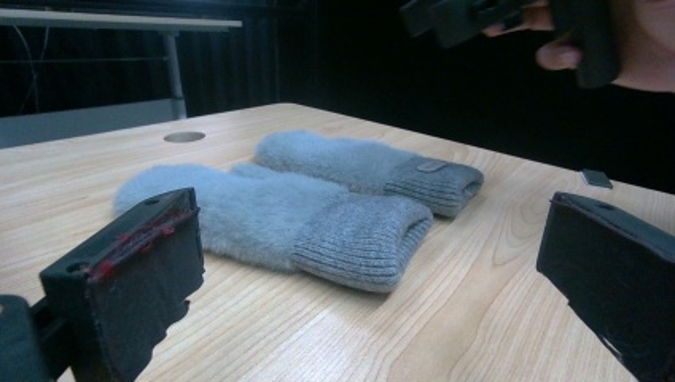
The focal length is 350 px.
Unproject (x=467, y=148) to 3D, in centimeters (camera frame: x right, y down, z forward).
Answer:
(16.8, -5.5, 44.7)

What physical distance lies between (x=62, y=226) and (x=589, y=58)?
370 mm

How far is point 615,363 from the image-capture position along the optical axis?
0.158 meters

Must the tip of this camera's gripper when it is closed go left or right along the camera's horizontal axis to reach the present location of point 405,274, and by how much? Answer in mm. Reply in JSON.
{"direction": "right", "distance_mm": 32}

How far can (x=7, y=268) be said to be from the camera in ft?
0.659

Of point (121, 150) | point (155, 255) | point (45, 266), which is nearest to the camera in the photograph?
point (155, 255)

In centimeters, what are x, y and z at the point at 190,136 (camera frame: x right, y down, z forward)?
(-19.1, -7.2, 44.7)

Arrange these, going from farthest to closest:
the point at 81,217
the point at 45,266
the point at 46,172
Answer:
the point at 46,172, the point at 81,217, the point at 45,266

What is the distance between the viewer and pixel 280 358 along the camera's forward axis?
0.154 m

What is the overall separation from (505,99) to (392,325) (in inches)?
20.08

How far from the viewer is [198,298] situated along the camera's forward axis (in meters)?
0.186

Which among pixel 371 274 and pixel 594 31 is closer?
pixel 371 274

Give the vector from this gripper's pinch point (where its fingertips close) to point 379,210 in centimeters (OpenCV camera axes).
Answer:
(1.6, 0.4, 9.5)

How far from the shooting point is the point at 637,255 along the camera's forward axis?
0.067 metres

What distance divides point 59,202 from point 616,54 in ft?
1.347

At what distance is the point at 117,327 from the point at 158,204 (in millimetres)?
23

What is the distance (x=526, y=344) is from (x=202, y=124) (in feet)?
1.554

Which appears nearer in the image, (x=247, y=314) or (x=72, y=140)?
(x=247, y=314)

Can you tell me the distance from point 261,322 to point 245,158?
24.2 cm

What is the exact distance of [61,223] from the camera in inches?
9.73

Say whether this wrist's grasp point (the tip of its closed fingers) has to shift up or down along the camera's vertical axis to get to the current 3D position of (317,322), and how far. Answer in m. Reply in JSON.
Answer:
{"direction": "down", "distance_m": 0.058}

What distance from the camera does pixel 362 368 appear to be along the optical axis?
0.151 meters

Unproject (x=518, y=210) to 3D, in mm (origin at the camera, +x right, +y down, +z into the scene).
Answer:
(153, 17, 292)

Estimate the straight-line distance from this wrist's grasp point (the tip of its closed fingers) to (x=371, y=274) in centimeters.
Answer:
7.6

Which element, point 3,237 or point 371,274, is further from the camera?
point 3,237

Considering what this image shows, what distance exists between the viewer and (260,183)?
0.818ft

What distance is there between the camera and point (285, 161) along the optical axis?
32.5cm
